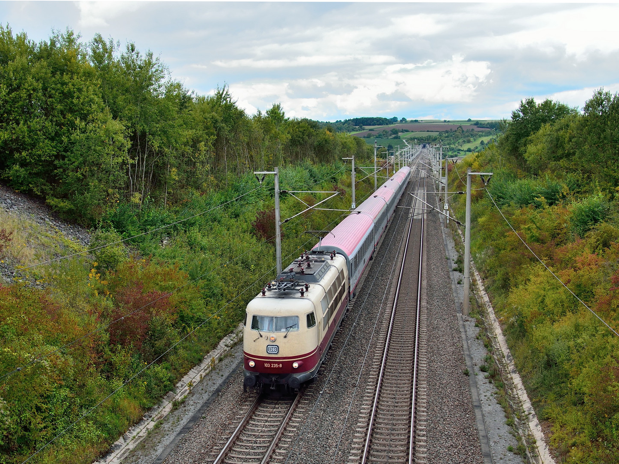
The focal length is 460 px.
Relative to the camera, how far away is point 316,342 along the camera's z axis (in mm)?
15036

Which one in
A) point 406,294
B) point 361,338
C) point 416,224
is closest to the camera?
point 361,338

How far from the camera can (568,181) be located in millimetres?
28971

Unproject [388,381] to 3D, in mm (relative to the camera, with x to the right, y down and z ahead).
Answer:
(2730, 5210, 16278)

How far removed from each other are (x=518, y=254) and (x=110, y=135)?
2168 centimetres

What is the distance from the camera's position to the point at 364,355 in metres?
18.3

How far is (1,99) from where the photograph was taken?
68.7ft

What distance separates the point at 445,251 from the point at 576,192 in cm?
999

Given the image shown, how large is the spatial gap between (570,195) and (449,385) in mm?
17107

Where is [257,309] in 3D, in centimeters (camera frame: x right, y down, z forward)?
(-166, 246, 1454)

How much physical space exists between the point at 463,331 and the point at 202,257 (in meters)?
12.7

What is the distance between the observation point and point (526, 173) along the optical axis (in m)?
42.9

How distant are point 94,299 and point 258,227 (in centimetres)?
1617

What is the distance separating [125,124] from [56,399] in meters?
17.8

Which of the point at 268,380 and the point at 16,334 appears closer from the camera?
the point at 16,334

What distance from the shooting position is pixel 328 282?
17371 millimetres

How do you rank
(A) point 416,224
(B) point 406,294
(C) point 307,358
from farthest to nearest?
1. (A) point 416,224
2. (B) point 406,294
3. (C) point 307,358

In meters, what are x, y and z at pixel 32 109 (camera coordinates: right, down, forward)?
(-13.81, -6.12, 22.10)

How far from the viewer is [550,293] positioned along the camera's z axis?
18.3m

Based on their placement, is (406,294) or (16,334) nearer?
(16,334)

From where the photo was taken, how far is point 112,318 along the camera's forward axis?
1550 cm

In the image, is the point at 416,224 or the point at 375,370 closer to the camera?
the point at 375,370

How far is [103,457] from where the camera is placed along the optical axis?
11.9 meters
